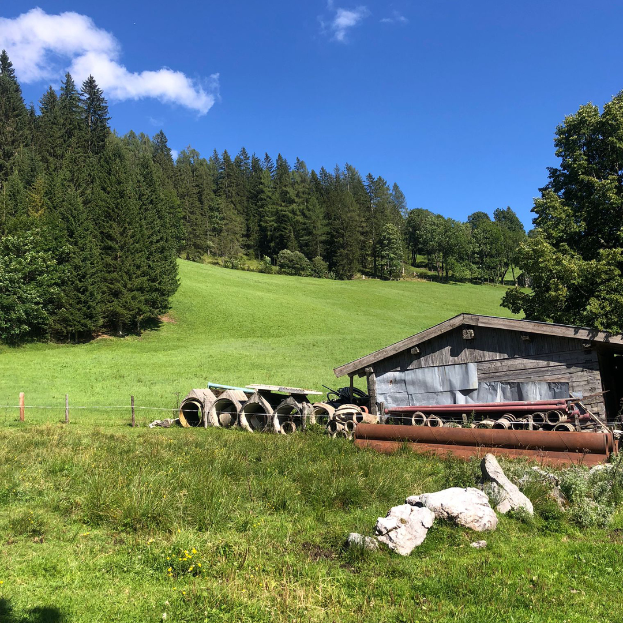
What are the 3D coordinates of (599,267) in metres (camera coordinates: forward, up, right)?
(19.06, 1.83, 12.09)

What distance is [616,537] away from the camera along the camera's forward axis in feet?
22.2

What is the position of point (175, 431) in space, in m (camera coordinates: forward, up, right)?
(17.44, -4.60, -5.22)

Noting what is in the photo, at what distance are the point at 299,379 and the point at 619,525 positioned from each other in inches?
899

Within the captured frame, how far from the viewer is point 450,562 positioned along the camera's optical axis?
19.8 feet

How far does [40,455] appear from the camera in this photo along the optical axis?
1074 centimetres

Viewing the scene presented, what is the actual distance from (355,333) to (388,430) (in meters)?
34.7

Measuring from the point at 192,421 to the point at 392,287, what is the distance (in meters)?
61.8

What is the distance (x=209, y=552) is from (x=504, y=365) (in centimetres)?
1181

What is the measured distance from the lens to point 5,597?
16.5 feet

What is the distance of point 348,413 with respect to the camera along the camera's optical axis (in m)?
16.0

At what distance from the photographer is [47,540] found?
6.60m

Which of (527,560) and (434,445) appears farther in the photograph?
(434,445)

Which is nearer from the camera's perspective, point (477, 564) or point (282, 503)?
point (477, 564)

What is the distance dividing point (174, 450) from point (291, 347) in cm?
2911

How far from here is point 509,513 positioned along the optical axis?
7.51m

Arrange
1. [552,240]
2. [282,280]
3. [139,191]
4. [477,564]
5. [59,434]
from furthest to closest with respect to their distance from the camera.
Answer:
[282,280] → [139,191] → [552,240] → [59,434] → [477,564]

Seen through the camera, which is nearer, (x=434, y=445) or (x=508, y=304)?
(x=434, y=445)

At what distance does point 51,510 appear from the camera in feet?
24.8

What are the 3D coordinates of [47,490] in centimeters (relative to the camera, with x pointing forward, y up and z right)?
(834, -328, -486)

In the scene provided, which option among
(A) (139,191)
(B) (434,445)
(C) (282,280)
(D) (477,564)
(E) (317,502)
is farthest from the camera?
(C) (282,280)

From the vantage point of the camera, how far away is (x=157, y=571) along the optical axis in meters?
5.79

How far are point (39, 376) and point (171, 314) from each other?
20069mm
